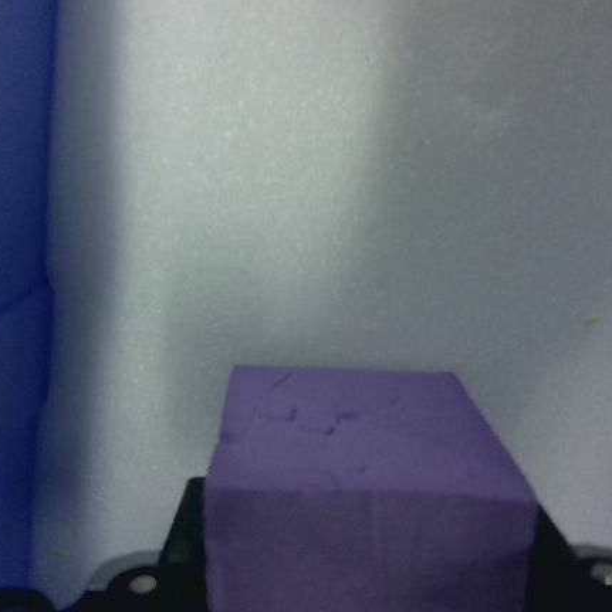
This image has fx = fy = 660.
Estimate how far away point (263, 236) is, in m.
0.17
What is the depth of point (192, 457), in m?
0.18
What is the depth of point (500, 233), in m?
0.17
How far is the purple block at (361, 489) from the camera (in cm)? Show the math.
Real size ≈ 5.8 cm
Endpoints: (205, 489), (530, 489)
Apparent size = 530 − 205 = 325 px
Distance = focal length × real size / apparent size = 660 × 5.8 / 325 = 11.8 cm
